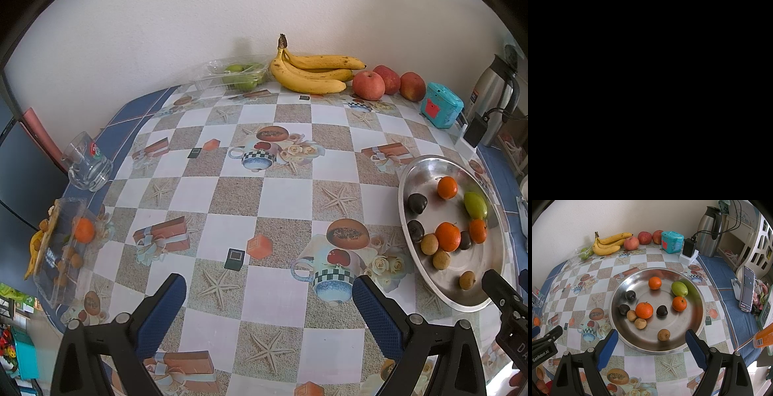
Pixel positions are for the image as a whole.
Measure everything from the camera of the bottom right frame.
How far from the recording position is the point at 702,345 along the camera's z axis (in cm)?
7.2

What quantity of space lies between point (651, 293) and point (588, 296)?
0.216 metres

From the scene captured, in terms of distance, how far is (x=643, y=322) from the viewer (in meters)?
0.204

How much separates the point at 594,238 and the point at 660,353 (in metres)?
0.663

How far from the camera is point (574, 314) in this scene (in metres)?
0.235

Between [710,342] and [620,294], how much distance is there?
0.265 metres

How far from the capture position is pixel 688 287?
256mm

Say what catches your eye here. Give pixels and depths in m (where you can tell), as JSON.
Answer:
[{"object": "largest orange", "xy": [644, 310], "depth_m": 0.204}, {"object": "bowl", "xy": [620, 337]}, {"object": "orange carton", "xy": [765, 336]}, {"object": "stand", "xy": [736, 289]}]

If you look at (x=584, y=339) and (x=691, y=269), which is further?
(x=691, y=269)

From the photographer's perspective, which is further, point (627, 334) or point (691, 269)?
point (691, 269)

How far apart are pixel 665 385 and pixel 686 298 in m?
0.223

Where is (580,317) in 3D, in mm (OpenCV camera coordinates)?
(-223, 57, 228)

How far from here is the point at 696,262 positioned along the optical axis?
0.355 metres

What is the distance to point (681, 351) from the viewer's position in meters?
0.182

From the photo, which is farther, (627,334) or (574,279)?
(574,279)

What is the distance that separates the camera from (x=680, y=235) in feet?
1.065

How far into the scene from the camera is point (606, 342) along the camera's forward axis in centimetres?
7.7

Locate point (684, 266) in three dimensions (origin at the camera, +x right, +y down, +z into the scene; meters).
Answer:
(0.123, -0.121, 0.336)
